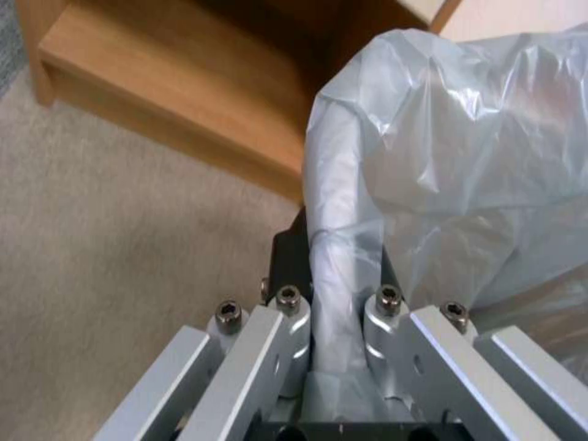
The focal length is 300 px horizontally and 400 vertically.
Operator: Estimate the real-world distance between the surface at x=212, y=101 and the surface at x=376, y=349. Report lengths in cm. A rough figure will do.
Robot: Roughly 38 centimetres.
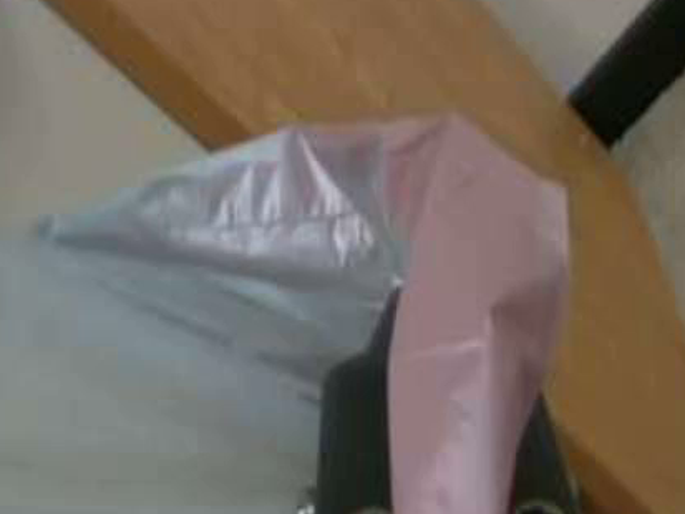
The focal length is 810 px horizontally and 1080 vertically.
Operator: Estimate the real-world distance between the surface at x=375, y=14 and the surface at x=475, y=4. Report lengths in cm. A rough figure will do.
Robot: Roughly 19 centimetres.
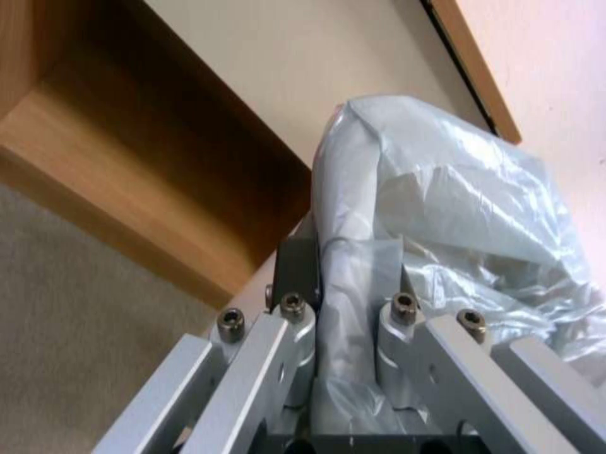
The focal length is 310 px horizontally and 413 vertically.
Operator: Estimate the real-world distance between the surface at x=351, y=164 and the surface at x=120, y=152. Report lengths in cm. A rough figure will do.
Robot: Roughly 40 centimetres.
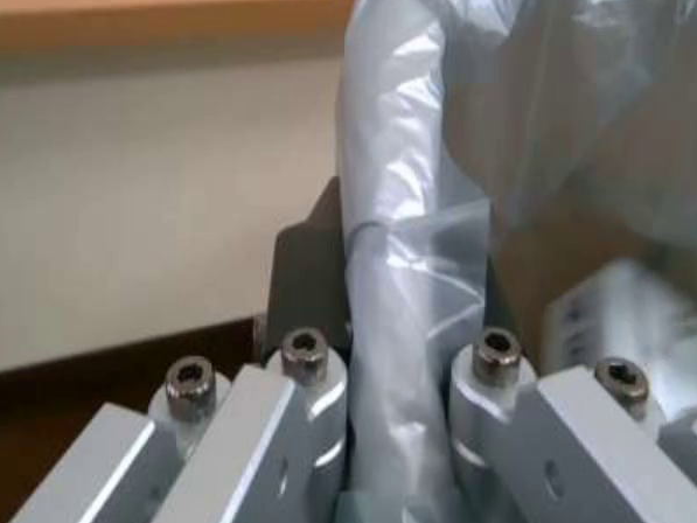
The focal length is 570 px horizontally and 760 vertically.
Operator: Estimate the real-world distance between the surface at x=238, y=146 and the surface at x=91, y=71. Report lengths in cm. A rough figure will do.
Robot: Roughly 8 centimetres.
